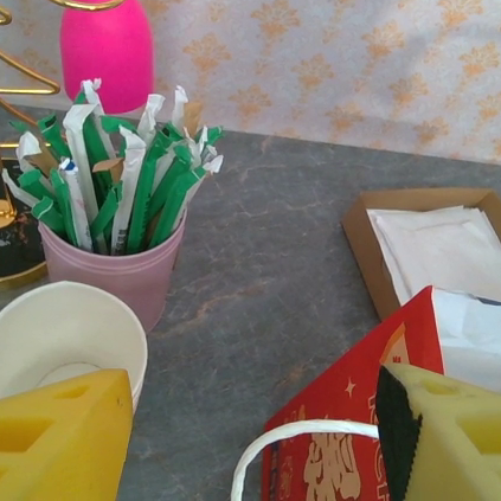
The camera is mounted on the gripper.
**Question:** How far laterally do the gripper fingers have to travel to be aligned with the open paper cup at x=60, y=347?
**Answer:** Left by 5.2 in.

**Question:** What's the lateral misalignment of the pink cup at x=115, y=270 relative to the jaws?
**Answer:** Left by 3.8 in.

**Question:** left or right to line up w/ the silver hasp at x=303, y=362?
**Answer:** Silver hasp not found.

